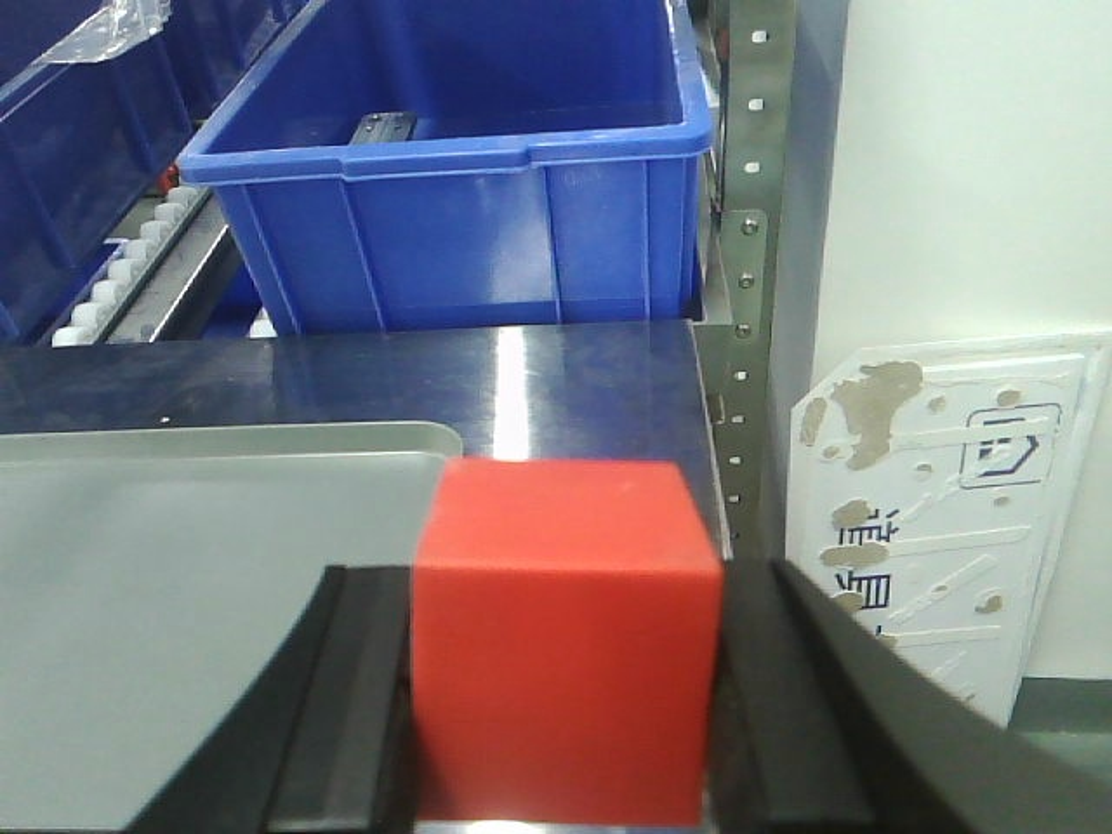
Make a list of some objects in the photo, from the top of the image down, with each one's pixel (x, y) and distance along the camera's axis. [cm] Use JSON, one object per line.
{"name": "blue plastic bin", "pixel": [211, 44], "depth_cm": 103.7}
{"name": "blue plastic bin", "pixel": [80, 143], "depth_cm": 78.9}
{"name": "blue plastic bin", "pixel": [383, 164], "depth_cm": 54.5}
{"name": "white plastic panel", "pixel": [932, 487], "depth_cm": 87.7}
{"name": "gray tray", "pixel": [148, 577], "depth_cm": 42.1}

